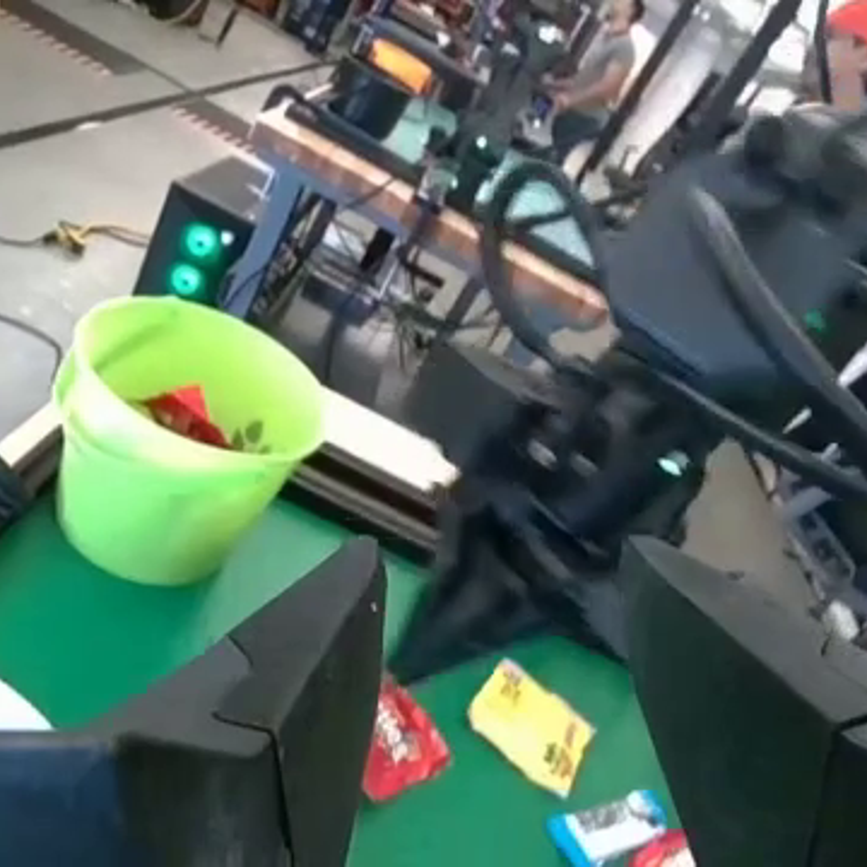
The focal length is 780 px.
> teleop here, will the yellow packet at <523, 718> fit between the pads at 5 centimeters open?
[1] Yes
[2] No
[2] No
